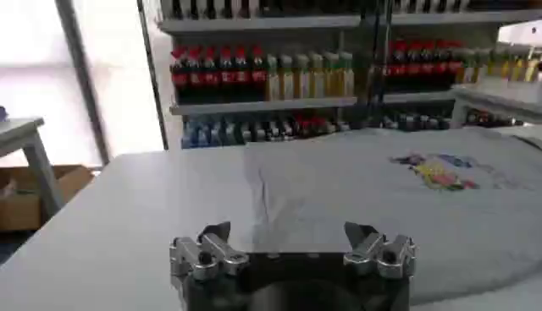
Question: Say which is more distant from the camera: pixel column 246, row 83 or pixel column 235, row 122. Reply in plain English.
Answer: Comparing pixel column 246, row 83 with pixel column 235, row 122, the object at greater depth is pixel column 235, row 122.

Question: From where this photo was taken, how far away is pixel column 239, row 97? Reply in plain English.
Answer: The distance between the lens and pixel column 239, row 97 is 4.3ft.

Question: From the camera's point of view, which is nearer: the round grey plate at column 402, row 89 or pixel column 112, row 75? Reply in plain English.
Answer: I don't see any round grey plate in this image.

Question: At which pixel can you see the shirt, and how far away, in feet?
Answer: column 398, row 194, 1.3ft

